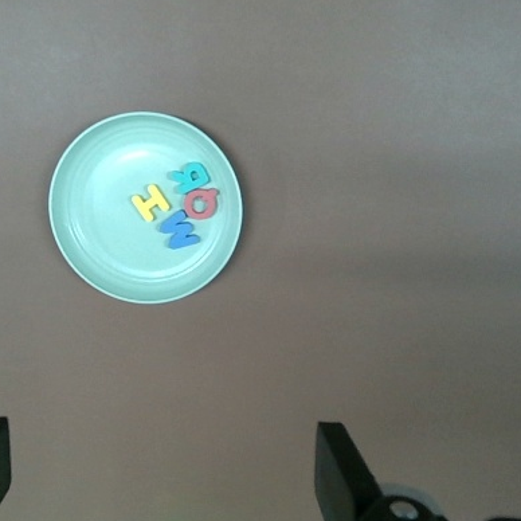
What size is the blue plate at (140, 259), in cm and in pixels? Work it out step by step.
Physical size ≈ 19.8 cm
Edge pixels: (49, 208), (241, 208)
Size in pixels = 241 − 49 = 192 px
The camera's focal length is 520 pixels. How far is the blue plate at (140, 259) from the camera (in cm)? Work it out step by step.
Distance = focal length × physical size ÷ size in pixels = 520 × 19.8 ÷ 192 = 53.6 cm
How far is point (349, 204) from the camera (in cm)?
54.9
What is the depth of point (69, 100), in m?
0.534
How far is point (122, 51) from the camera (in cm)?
51.9
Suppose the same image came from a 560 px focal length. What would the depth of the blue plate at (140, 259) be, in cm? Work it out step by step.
Distance = focal length × physical size ÷ size in pixels = 560 × 19.8 ÷ 192 = 57.8 cm
